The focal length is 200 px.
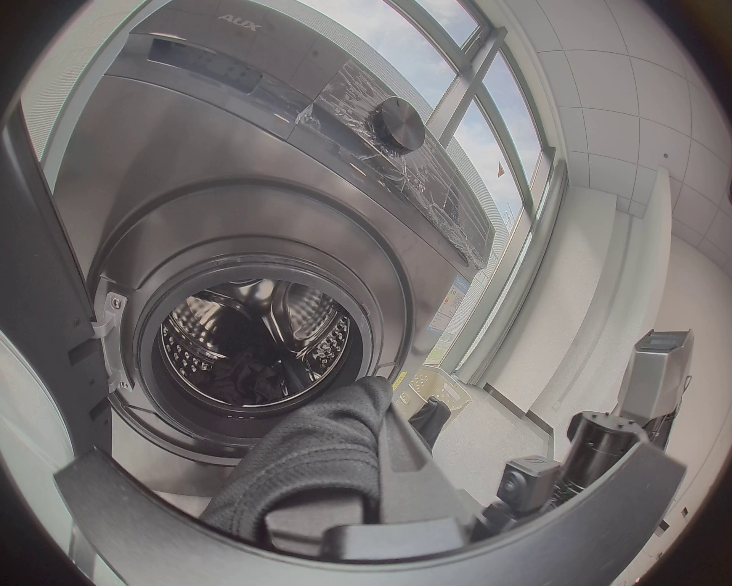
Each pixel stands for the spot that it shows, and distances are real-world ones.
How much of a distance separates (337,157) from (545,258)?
254.4 cm

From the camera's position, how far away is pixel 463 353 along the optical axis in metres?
1.84

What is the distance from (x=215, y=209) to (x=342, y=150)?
0.12 m

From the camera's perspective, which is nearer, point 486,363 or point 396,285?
point 396,285

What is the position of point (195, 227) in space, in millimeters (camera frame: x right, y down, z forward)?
(-146, -55, 131)

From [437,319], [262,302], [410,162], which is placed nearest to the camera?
[410,162]

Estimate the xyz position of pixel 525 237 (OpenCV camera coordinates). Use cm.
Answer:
(164.6, -56.7, 166.5)

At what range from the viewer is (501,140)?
3.575ft

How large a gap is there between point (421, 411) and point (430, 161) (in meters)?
0.68

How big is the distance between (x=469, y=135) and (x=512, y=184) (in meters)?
0.84

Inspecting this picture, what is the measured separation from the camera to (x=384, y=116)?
14.5cm

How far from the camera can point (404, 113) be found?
155mm

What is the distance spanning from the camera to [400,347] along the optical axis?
0.34 m

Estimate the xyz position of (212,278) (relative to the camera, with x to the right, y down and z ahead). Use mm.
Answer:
(-138, -13, 150)

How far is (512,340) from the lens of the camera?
1855 mm

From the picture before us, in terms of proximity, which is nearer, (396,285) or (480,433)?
(396,285)

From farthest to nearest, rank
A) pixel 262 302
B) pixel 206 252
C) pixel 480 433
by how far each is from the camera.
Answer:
pixel 480 433, pixel 262 302, pixel 206 252

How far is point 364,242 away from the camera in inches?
8.64

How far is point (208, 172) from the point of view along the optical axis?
11.5 centimetres

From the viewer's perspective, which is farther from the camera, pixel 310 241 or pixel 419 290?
pixel 419 290

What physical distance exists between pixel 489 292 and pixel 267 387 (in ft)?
6.69

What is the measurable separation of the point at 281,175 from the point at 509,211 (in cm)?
213.9

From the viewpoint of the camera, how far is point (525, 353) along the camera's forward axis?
1.73 meters
